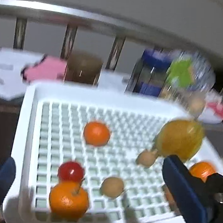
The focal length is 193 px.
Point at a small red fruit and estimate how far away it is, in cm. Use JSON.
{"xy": [71, 171], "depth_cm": 18.9}
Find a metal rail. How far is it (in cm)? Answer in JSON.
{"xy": [28, 6], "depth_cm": 44.4}
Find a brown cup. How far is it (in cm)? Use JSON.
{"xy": [82, 69], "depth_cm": 36.5}
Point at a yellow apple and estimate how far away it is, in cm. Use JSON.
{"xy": [180, 137], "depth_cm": 24.4}
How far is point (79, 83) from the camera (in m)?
0.38
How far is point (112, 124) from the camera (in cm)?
31.7
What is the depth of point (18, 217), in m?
0.13
